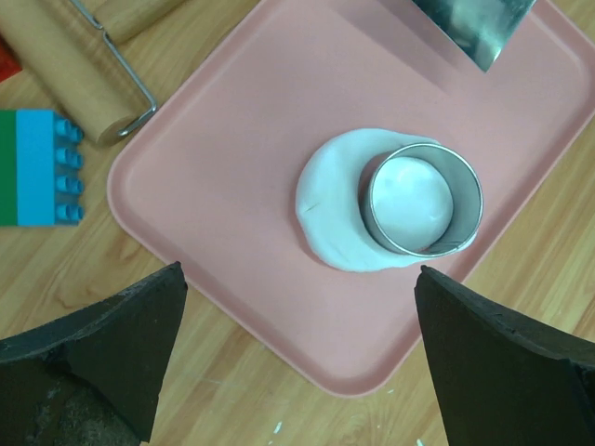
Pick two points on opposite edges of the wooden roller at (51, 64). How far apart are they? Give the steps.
True span ~ 2.8 cm
Opposite edges: (38, 76), (77, 44)
Span in pixels = sqrt((77 - 38)**2 + (76 - 44)**2) = 50 px
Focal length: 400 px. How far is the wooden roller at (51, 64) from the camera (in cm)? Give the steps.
Depth = focal length * true span / span in pixels = 400 * 2.8 / 50 = 22.4 cm
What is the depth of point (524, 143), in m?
0.288
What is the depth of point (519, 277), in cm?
28.7
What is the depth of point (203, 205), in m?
0.257
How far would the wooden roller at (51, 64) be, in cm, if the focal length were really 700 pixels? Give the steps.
Depth = focal length * true span / span in pixels = 700 * 2.8 / 50 = 39.2 cm
